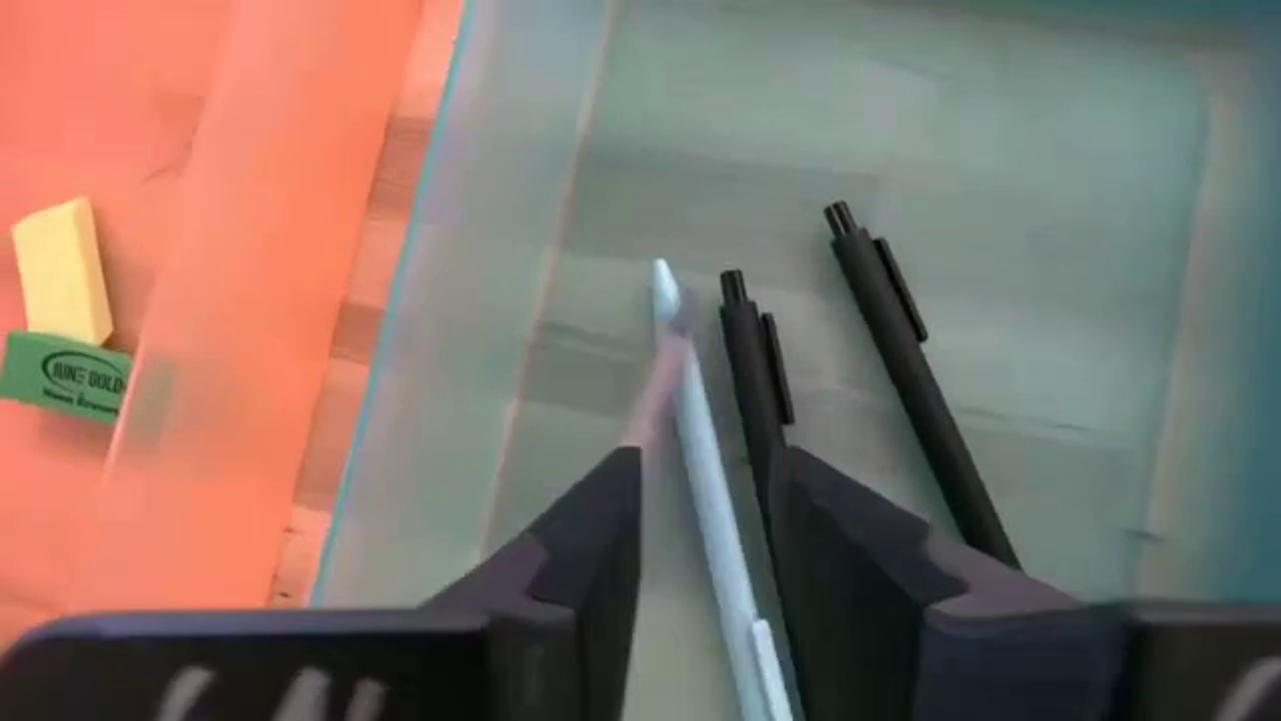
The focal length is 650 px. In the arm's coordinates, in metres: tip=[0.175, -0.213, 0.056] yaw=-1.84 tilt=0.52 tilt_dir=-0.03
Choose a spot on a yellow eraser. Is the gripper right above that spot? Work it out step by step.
Yellow eraser: pixel (55, 237)
Going straight down, the gripper lands at: (726, 466)
Error right in the image ≈ -0.200 m
Error up in the image ≈ 0.066 m
Image right, in the arm's axes = (cos(yaw), sin(yaw)) = (cos(-1.84), sin(-1.84)) = (-0.266, -0.964)
Image up, in the arm's axes = (-sin(yaw), cos(yaw)) = (0.964, -0.266)
Move = error right × image right + error up × image up = -0.200 × (-0.266, -0.964) + 0.066 × (0.964, -0.266) = (0.117, 0.175) m
Goal = tip + move = (0.175, -0.213) + (0.117, 0.175) = (0.292, -0.038) m
Distance to move = √(0.117² + 0.175²) = 0.211 m
Lined up (within 0.02 m)? 0.211 ≥ 0.02, so no
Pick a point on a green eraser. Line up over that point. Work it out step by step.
Green eraser: pixel (65, 377)
Going straight down, the gripper lands at: (726, 466)
Error right in the image ≈ -0.185 m
Error up in the image ≈ 0.024 m
Image right, in the arm's axes = (cos(yaw), sin(yaw)) = (cos(-1.84), sin(-1.84)) = (-0.266, -0.964)
Image up, in the arm's axes = (-sin(yaw), cos(yaw)) = (0.964, -0.266)
Move = error right × image right + error up × image up = -0.185 × (-0.266, -0.964) + 0.024 × (0.964, -0.266) = (0.072, 0.172) m
Goal = tip + move = (0.175, -0.213) + (0.072, 0.172) = (0.247, -0.041) m
Distance to move = √(0.072² + 0.172²) = 0.186 m
Already lined up (within 0.02 m)? 0.186 ≥ 0.02, so no
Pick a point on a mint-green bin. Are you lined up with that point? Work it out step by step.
Mint-green bin: pixel (1037, 137)
Going straight down, the gripper lands at: (726, 466)
Error right in the image ≈ 0.086 m
Error up in the image ≈ 0.089 m
Image right, in the arm's axes = (cos(yaw), sin(yaw)) = (cos(-1.84), sin(-1.84)) = (-0.266, -0.964)
Image up, in the arm's axes = (-sin(yaw), cos(yaw)) = (0.964, -0.266)
Move = error right × image right + error up × image up = 0.086 × (-0.266, -0.964) + 0.089 × (0.964, -0.266) = (0.063, -0.107) m
Goal = tip + move = (0.175, -0.213) + (0.063, -0.107) = (0.238, -0.320) m
Distance to move = √(0.063² + (-0.107)²) = 0.124 m
Lined up (within 0.02 m)? 0.124 ≥ 0.02, so no
